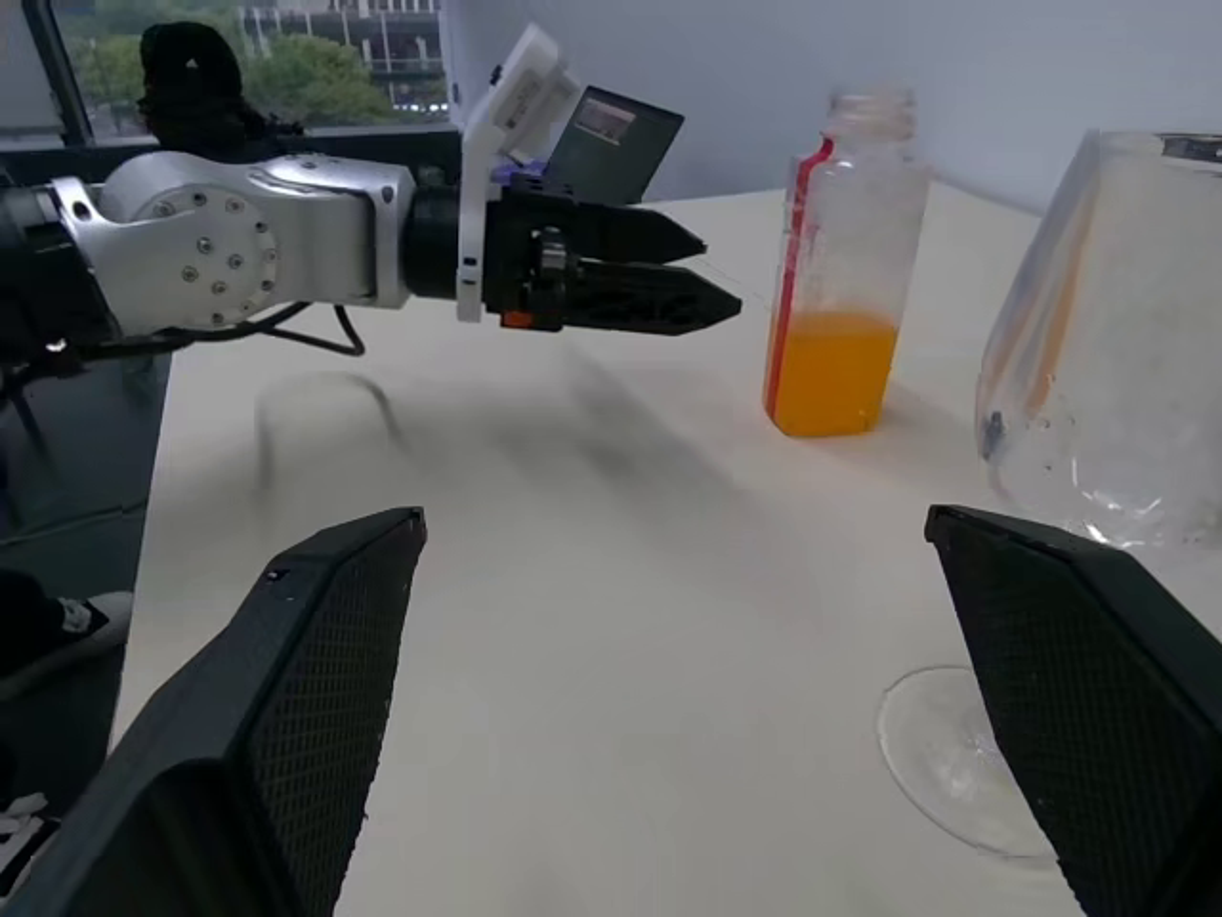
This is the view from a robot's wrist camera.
Depth reading at the bottle (cm)? Answer in JSON.
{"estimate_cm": 32.2}
What's the overall length of the bottle (cm)? Answer in JSON.
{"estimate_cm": 16.2}
